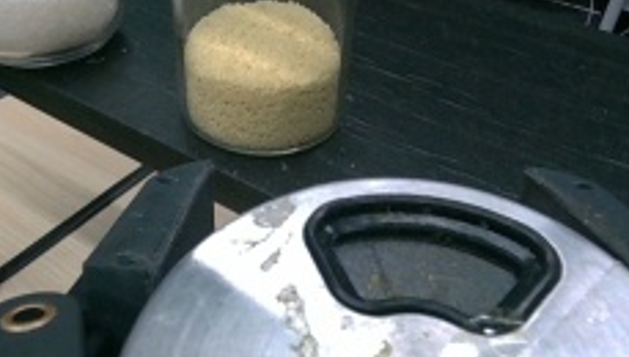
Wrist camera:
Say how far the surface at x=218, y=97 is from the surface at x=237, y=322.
approx. 13.0cm

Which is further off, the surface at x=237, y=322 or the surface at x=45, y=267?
the surface at x=45, y=267

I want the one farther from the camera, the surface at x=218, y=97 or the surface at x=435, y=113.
the surface at x=435, y=113

